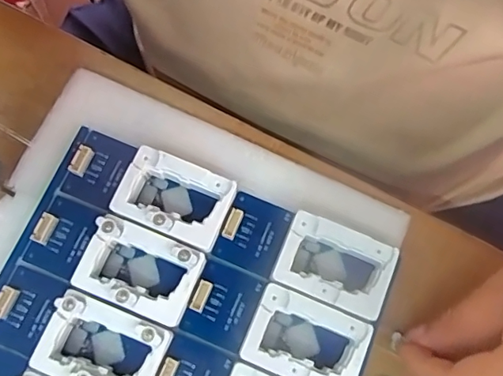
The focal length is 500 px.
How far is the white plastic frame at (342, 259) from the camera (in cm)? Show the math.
Opposite edges: (283, 243), (389, 287)
True span ≈ 6.0 cm
Span in pixels = √((389 - 283)² + (287 - 243)²) = 115 px
Depth = focal length × true span / span in pixels = 500 × 6.0 / 115 = 26.1 cm
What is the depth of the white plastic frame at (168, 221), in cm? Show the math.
Opposite edges: (123, 175), (224, 218)
True span ≈ 5.9 cm
Span in pixels = √((224 - 123)² + (218 - 175)²) = 110 px
Depth = focal length × true span / span in pixels = 500 × 5.9 / 110 = 26.8 cm
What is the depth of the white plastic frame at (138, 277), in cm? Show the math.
Opposite edges: (85, 249), (191, 294)
True span ≈ 5.9 cm
Span in pixels = √((191 - 85)² + (294 - 249)²) = 115 px
Depth = focal length × true span / span in pixels = 500 × 5.9 / 115 = 25.7 cm
